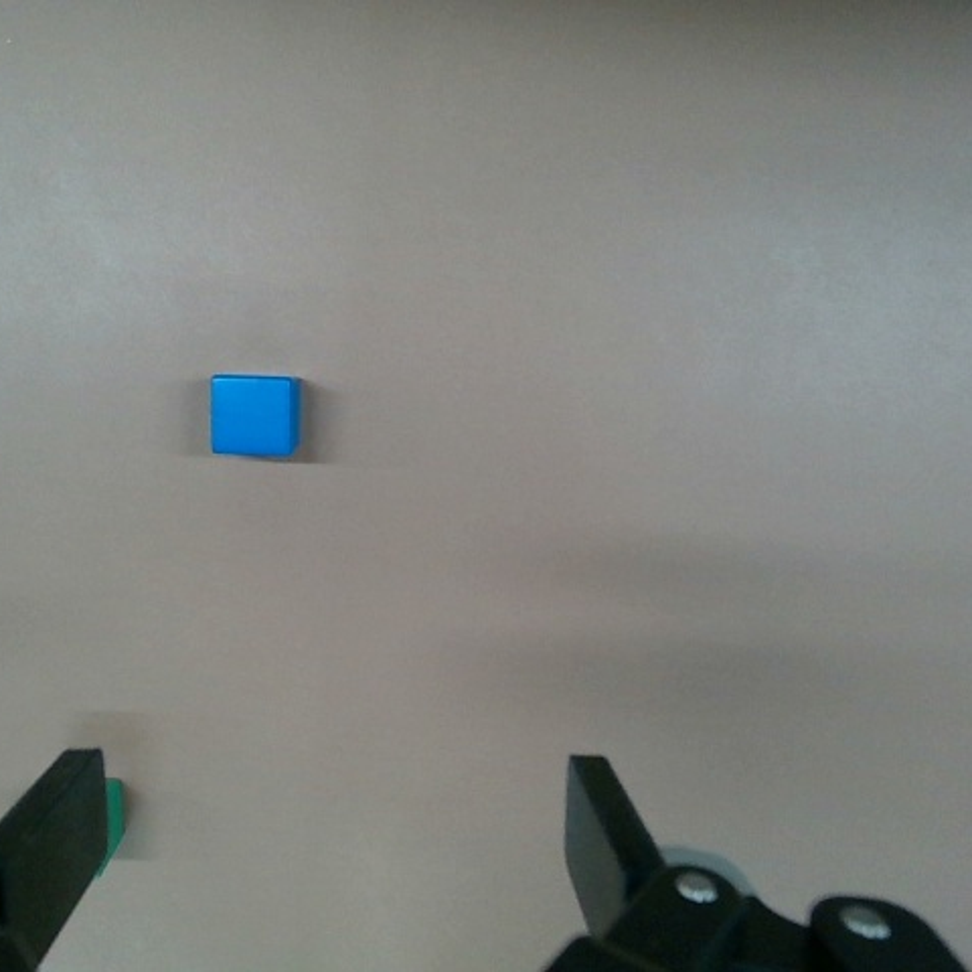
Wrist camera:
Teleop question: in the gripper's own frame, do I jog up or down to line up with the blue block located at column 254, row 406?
Up
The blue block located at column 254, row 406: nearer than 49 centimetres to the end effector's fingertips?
Yes
